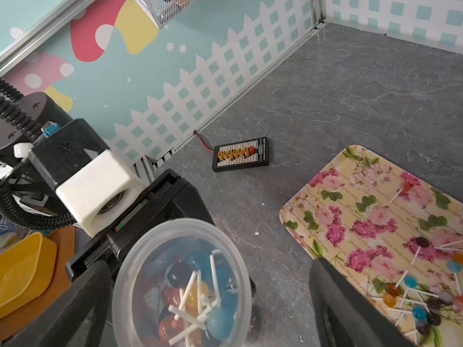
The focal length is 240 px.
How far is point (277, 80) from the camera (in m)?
0.737
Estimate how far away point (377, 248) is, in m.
0.376
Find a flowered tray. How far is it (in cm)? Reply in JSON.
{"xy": [344, 219], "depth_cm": 42.0}
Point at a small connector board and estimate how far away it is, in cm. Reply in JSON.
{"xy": [244, 154], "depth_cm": 61.3}
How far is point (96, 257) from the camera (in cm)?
16.6
